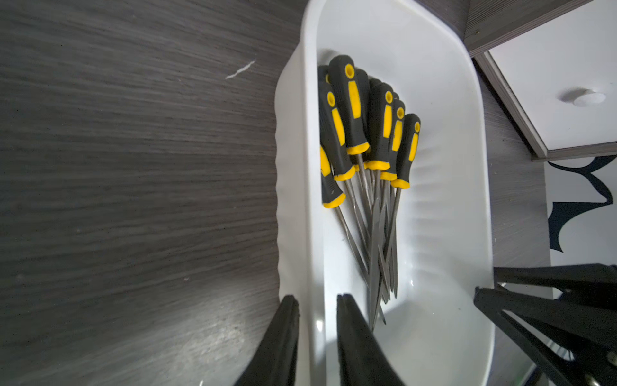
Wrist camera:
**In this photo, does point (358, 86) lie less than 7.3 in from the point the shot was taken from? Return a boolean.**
true

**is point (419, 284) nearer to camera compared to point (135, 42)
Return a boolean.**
false

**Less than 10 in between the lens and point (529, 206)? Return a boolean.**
false

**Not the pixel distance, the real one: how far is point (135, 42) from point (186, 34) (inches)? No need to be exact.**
~1 in

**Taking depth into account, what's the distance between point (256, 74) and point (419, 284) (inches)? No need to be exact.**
~8 in

